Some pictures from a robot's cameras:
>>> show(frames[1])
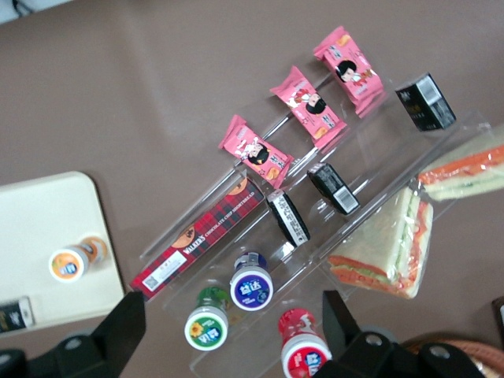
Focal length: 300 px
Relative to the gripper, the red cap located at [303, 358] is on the right.
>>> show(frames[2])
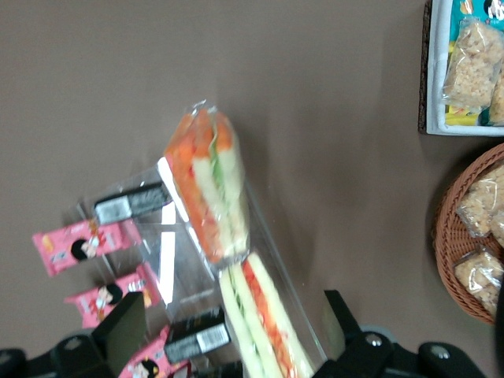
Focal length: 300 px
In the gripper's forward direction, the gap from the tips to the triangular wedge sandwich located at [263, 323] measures 11.1 cm.
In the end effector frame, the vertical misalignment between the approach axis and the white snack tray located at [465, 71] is 18.1 cm up.
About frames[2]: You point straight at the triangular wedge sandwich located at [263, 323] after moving 1.7 cm right and 8.4 cm down.
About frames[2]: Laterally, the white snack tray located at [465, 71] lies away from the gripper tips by 29.5 cm right.
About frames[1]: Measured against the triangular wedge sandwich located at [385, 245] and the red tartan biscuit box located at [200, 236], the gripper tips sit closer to the triangular wedge sandwich.
